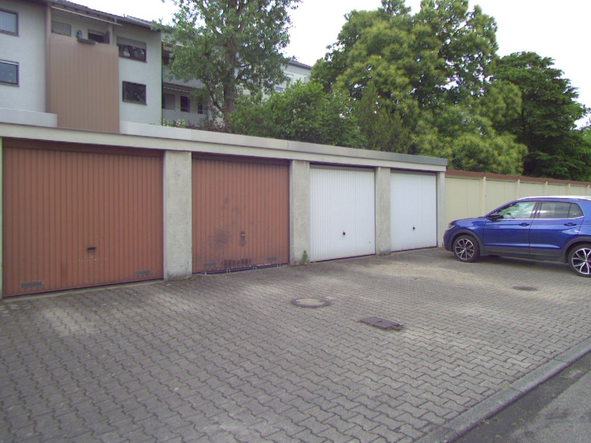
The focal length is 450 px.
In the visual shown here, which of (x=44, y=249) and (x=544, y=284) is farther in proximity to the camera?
(x=544, y=284)

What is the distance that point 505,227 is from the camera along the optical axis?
10322 mm

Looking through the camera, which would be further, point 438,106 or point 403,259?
point 438,106

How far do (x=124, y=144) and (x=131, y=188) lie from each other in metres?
0.72

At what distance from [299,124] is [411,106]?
829 cm

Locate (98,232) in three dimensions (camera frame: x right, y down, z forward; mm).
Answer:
(-3239, 174, 7277)

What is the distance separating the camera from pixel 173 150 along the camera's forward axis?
7.93 m

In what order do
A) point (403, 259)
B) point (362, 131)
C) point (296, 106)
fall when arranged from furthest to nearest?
point (362, 131)
point (296, 106)
point (403, 259)

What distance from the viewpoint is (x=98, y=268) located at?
727 cm

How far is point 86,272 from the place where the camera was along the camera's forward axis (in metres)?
7.15

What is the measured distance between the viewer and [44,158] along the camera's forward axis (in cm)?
668

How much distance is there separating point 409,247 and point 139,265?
7.95 metres

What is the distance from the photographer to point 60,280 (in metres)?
6.88

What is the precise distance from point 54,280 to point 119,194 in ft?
5.36

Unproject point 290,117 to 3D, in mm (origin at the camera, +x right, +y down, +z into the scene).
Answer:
(-215, -3973, 17586)

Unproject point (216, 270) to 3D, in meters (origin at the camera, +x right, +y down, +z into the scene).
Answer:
(-1.54, 0.91, 8.69)

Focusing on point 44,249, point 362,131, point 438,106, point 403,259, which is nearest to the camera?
point 44,249

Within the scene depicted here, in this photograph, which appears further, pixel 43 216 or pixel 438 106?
pixel 438 106

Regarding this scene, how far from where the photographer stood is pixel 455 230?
36.9 feet

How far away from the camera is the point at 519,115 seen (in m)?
31.1

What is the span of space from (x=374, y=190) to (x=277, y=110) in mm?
6998

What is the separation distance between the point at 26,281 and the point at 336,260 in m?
6.54

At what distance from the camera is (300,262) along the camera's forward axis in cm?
1003
